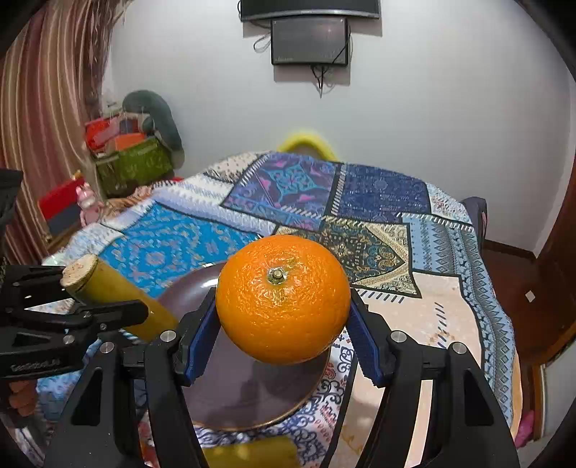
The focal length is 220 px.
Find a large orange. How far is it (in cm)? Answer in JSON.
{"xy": [283, 291], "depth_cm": 8.4}
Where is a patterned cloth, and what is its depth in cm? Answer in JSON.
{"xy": [403, 241], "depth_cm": 35.1}
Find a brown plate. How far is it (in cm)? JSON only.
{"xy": [241, 392], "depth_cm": 16.4}
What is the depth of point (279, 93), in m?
1.05
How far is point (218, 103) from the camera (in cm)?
116.5
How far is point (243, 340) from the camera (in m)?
0.08
